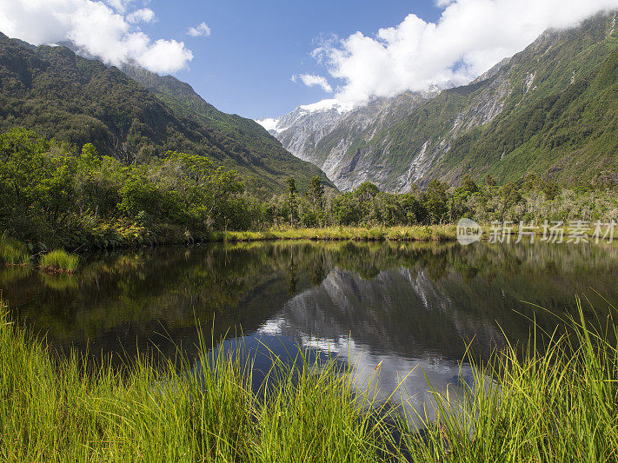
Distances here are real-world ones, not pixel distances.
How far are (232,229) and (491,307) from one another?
36696 mm

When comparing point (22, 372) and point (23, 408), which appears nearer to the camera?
point (23, 408)

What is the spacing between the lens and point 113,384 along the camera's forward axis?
281 cm

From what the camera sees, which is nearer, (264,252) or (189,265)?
(189,265)

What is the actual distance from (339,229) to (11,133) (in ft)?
101

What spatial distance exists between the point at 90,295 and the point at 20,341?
5878 mm

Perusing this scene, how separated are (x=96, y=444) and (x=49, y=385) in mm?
1152

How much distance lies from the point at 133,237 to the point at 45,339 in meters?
22.1

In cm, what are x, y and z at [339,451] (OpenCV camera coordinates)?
(16, 116, 175)

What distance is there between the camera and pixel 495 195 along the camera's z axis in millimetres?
63224

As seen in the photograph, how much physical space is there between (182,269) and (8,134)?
32.6 ft

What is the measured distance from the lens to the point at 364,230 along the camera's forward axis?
123ft

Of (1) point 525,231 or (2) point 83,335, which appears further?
(1) point 525,231

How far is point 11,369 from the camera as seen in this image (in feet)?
9.55

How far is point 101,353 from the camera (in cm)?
478

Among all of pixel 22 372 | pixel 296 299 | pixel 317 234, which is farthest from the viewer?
pixel 317 234

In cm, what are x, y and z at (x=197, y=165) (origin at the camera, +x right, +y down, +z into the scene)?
(-1275, -753, 3737)

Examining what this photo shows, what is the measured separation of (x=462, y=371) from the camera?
15.5 feet

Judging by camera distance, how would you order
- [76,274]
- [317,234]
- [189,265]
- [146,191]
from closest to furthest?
[76,274]
[189,265]
[146,191]
[317,234]

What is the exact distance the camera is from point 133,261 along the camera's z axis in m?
17.0

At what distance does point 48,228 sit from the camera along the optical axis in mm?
15937

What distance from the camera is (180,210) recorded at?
31.8 meters

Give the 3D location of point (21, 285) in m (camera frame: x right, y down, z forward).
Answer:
(-8.17, 1.53, 9.16)
